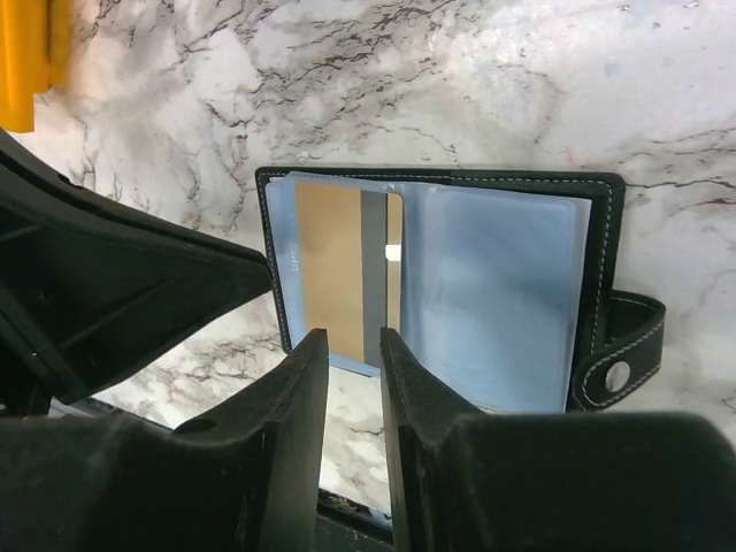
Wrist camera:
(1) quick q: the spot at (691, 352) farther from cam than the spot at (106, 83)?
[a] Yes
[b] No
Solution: b
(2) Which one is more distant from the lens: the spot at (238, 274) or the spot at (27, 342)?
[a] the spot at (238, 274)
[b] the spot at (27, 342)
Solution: a
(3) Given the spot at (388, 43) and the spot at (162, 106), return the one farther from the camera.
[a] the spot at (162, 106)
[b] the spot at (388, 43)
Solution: a
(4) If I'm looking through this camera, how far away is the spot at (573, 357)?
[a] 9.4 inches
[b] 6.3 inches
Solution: b
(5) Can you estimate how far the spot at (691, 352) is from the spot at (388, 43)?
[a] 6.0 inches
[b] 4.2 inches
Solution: a
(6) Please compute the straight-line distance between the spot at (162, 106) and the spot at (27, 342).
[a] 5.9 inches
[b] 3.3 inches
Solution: a
